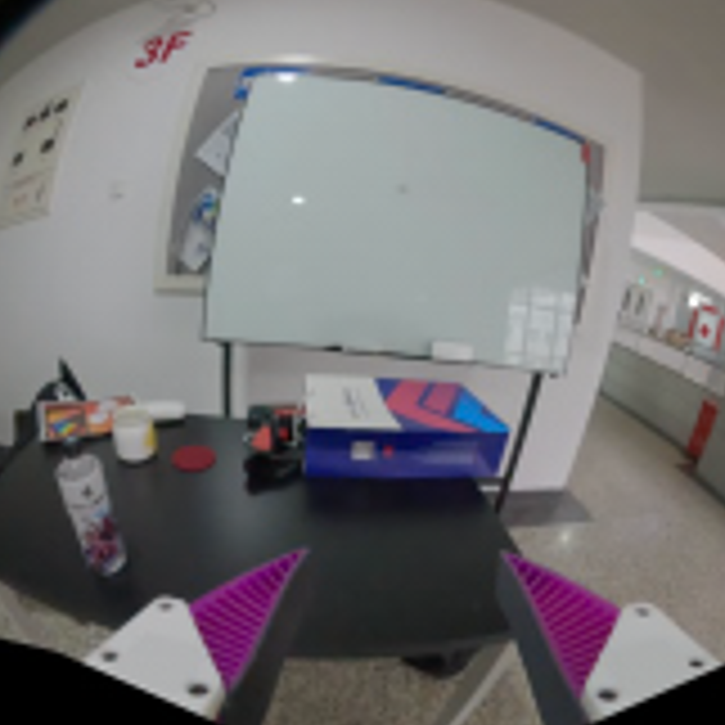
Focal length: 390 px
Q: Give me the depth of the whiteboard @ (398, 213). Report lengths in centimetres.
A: 112.9 centimetres
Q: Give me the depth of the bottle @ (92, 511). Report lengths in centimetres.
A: 36.1 centimetres
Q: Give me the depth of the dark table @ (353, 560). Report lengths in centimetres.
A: 51.0 centimetres
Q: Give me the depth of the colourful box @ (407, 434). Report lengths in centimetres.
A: 72.1 centimetres
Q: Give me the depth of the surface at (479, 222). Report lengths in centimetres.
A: 115.7 centimetres
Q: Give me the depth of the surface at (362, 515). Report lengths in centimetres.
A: 61.5 centimetres
